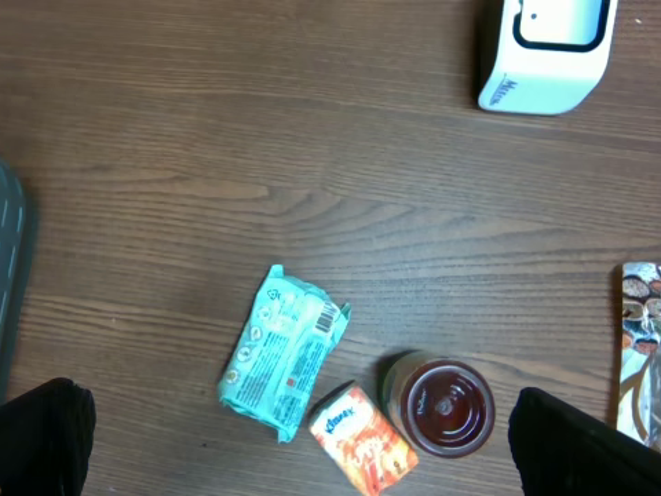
Could you estimate how far pixel (398, 453) is from the camera in centimeters? Answer: The camera is 34.8 cm from pixel (398, 453).
Depth of pixel (265, 356) from the viewer in centimeters? Answer: I'd estimate 35.5 cm.
So how far away from us is pixel (4, 193) in this picture in centimeters? Answer: Somewhere near 31.5 cm.
